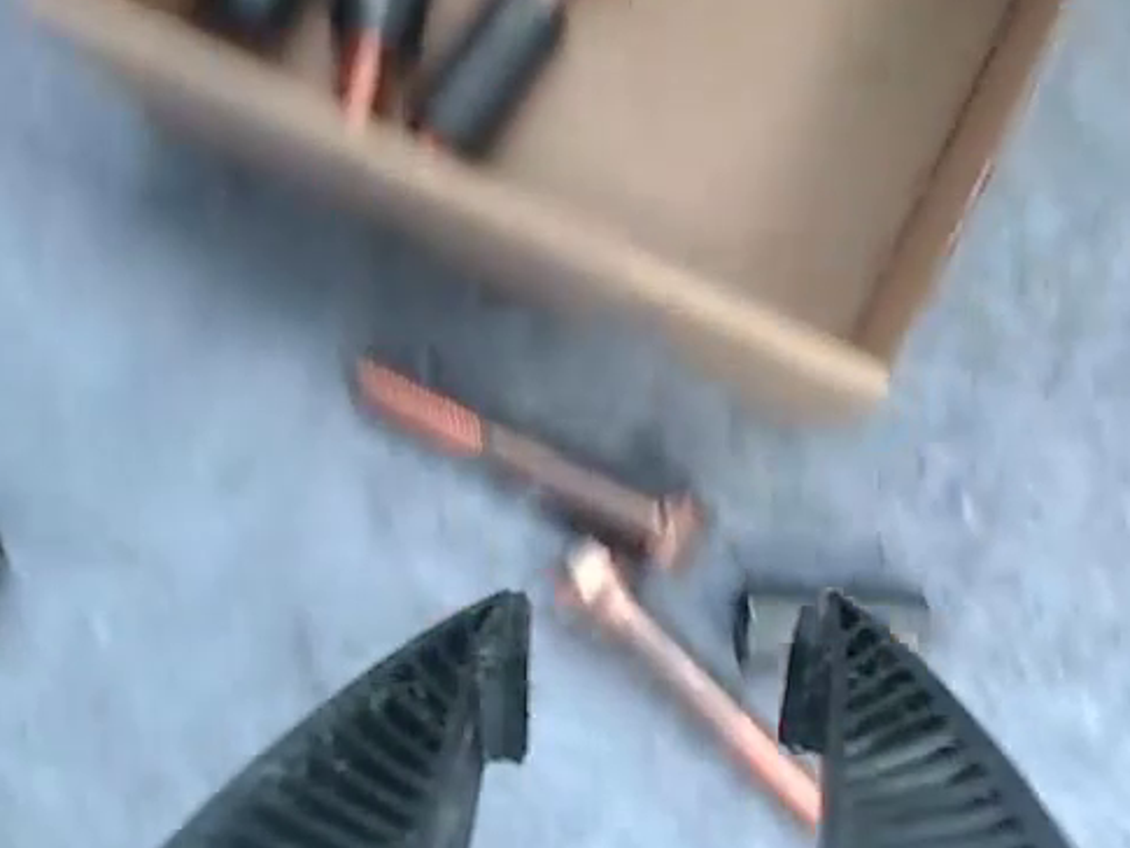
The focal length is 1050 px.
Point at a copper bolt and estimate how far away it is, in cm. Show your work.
Pixel: (655, 525)
Edges: (357, 372), (693, 539)
Size in pixels = √((693 − 357)² + (539 − 372)²) = 375 px
Actual size ≈ 7.2 cm
Depth = focal length × actual size / size in pixels = 1050 × 7.2 / 375 = 20.2 cm
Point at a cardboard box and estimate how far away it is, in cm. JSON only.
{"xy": [744, 161], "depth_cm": 21.2}
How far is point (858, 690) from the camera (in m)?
0.109
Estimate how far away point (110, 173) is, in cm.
20.8
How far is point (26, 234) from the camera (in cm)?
20.6
